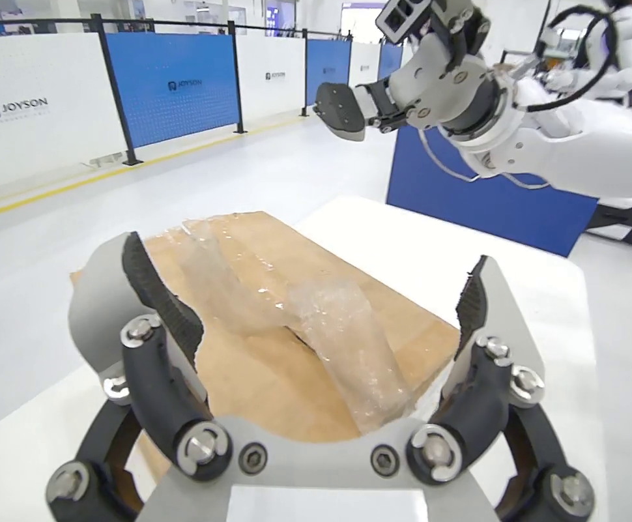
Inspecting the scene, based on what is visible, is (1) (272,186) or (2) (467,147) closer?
(2) (467,147)

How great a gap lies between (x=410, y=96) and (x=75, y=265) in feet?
6.045

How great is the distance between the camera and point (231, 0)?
4743 mm

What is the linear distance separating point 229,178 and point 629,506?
283.5 centimetres

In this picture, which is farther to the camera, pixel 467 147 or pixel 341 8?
pixel 341 8

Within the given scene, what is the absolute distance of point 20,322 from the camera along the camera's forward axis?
4.004ft

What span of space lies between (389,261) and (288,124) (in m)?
4.214

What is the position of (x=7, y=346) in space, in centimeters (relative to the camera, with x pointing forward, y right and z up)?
(112.1, -116.5, -32.5)

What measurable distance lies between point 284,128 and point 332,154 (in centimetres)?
123.6

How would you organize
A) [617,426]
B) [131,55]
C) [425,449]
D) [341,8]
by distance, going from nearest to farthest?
[425,449] < [617,426] < [131,55] < [341,8]

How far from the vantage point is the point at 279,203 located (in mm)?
2256

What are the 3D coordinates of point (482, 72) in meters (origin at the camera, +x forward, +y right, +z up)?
(0.239, 0.135, 0.153)

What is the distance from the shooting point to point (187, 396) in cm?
7.2

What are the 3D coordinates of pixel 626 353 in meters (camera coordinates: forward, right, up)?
(1.281, 1.341, -0.404)

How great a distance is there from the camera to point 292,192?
2.426 meters

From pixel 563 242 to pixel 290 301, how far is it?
1019 mm

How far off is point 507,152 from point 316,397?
0.307 meters

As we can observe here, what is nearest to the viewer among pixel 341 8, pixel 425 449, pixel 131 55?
pixel 425 449

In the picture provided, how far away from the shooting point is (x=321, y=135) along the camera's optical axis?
12.824ft

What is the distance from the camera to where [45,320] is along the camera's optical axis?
124.2cm

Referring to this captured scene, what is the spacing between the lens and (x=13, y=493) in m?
0.281

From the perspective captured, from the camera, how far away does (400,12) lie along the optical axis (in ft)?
0.903

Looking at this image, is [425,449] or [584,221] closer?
[425,449]
